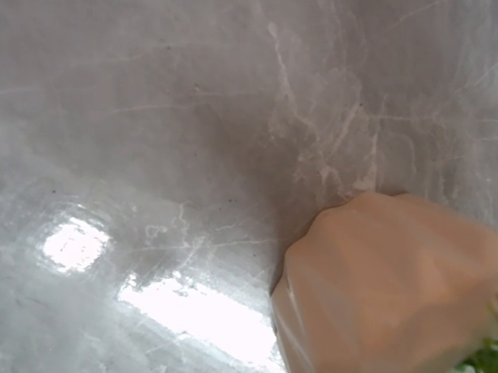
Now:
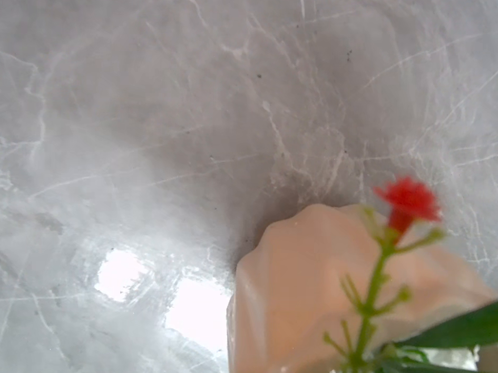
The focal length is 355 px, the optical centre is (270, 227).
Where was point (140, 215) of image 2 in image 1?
[96, 151]
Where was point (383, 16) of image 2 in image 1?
out of view
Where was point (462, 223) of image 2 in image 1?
[476, 208]
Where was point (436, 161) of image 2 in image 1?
[459, 131]
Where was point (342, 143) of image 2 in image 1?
[359, 94]
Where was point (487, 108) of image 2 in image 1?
out of view
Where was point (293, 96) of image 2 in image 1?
[307, 23]
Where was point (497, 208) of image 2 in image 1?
out of view
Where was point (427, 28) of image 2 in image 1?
out of view
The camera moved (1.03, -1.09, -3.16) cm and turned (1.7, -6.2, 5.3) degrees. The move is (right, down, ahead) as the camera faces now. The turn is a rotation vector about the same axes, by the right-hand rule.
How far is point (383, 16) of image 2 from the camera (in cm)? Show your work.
Match in image 1: out of view, so can't triangulate
Estimated depth ~ 15.2 cm
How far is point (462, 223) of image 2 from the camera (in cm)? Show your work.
Match in image 1: (476, 208)
Lens distortion: small
Without the rotation = (476, 208) rotated by (-1.7, 6.2, -5.3) degrees = (528, 195)
Shift in x = 528 - 462 = 66 px
Pixels from centre = 528 - 270 = 258 px
Depth = (focal length * move right - pixels from centre * move ahead) / shift = (355 * 1.03 - 258 * (-3.16)) / 66 = (365.65 - (-815.28)) / 66 = 1180.93 / 66 = 17.9 cm
